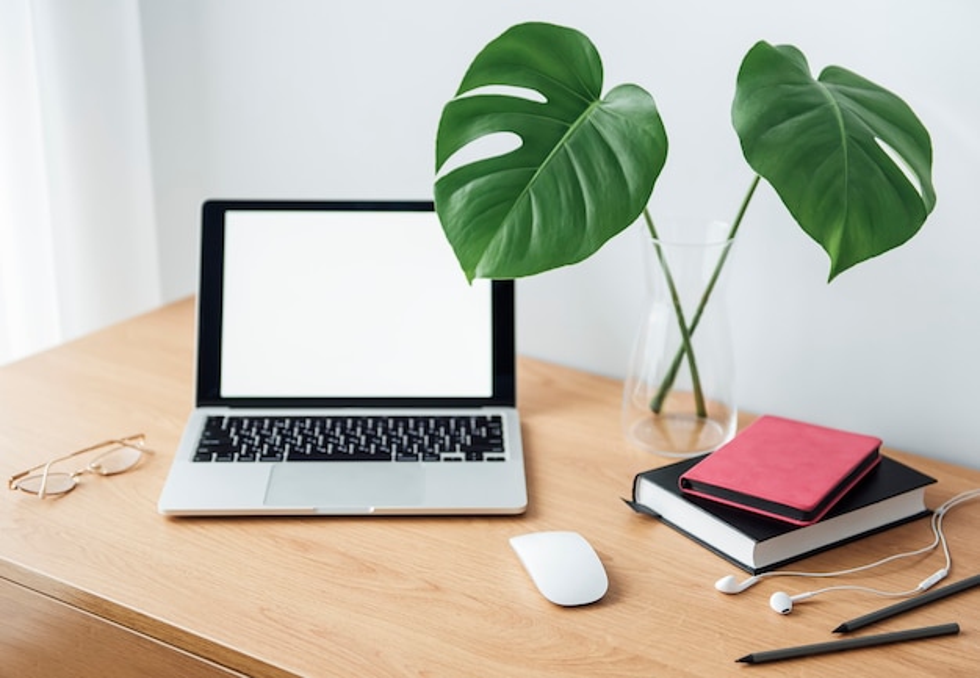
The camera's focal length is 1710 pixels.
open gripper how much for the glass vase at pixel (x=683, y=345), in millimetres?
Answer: 81 mm.
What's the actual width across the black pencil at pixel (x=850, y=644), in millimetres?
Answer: 8 mm.
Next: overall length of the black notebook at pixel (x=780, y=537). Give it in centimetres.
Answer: 22.7 cm.
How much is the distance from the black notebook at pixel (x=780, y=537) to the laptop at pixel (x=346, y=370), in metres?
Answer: 0.434 m.
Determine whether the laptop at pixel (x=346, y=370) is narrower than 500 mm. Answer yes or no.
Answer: Yes.
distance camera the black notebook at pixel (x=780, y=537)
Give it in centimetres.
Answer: 130.1 cm.
